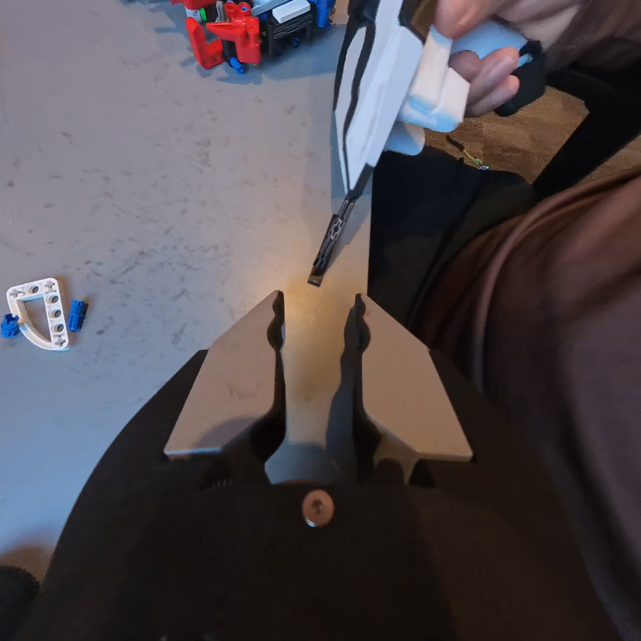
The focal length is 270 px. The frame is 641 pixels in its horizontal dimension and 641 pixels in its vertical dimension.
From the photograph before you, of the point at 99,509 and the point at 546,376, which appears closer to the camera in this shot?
the point at 99,509

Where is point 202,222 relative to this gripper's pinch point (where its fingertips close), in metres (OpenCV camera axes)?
(-0.072, -0.044, 0.011)

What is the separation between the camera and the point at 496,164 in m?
1.04

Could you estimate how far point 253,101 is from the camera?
18.4 centimetres

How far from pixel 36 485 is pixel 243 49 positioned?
0.27 meters

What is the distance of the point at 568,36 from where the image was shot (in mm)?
160

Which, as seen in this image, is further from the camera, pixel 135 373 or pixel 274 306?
pixel 135 373

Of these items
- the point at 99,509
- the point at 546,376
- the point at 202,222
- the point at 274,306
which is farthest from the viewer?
the point at 202,222

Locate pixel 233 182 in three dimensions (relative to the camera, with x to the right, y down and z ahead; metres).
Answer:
(-0.055, -0.088, 0.171)

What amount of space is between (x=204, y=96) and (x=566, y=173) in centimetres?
41.5

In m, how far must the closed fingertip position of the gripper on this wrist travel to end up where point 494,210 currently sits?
0.23

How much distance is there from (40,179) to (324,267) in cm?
17.2

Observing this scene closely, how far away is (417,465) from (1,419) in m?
0.19

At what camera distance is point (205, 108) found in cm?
17.8

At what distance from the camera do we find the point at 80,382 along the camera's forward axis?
13.9cm

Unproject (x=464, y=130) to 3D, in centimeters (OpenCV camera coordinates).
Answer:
(56.9, -75.1, 106.0)

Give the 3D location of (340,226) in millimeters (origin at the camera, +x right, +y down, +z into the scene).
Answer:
(11, -52, 148)

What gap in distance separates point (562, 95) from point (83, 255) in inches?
70.24

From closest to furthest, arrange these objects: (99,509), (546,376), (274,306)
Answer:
1. (99,509)
2. (274,306)
3. (546,376)

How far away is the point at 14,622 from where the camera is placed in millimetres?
106

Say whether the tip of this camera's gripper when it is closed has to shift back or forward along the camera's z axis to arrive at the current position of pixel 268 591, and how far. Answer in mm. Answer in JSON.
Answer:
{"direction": "back", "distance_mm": 112}

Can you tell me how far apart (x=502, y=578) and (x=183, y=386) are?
0.266ft

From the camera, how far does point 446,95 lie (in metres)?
0.13

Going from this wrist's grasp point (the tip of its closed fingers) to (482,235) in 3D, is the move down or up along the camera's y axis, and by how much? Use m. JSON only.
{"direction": "up", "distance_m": 0.062}

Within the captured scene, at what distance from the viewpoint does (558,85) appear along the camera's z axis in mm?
245

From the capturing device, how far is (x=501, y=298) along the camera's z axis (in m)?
0.17

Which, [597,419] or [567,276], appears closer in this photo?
[597,419]
